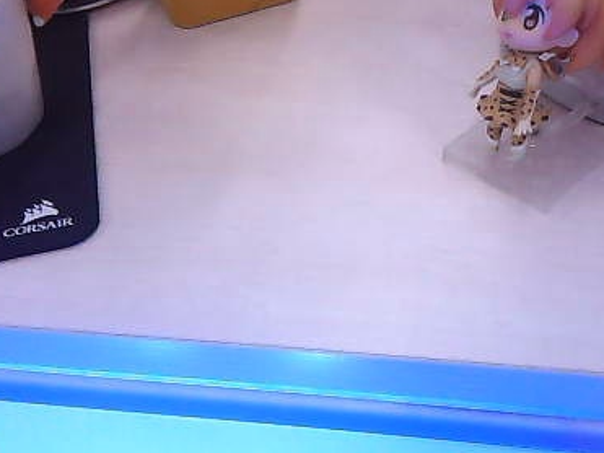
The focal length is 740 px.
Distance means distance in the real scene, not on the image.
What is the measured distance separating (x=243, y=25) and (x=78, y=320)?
240 mm

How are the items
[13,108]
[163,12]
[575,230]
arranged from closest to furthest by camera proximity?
[575,230] → [13,108] → [163,12]

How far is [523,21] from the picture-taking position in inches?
11.85

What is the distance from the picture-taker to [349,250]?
12.58 inches

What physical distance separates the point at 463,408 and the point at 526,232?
81mm

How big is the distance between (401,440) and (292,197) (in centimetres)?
12.2

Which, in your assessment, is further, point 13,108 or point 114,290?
point 13,108

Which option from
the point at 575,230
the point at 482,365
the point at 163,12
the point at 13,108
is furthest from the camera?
the point at 163,12

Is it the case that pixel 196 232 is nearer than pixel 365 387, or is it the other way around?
pixel 365 387

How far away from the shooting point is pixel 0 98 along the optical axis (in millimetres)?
367

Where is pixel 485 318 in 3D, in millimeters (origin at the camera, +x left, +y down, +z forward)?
(-72, 36, 284)

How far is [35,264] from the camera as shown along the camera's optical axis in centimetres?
33.2

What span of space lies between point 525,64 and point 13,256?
233mm

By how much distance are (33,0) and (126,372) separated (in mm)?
187

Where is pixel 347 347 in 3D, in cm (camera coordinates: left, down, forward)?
(-1.7, 4.6, 28.0)

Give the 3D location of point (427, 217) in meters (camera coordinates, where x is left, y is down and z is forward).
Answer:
(-0.056, -0.004, 0.329)

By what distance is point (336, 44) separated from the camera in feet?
1.471

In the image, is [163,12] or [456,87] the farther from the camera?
[163,12]

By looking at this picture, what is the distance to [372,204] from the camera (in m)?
0.340

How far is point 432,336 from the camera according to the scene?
0.918 feet

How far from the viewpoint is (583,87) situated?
355 mm

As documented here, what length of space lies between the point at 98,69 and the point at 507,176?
248mm

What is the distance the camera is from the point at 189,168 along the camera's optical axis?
1.222 feet
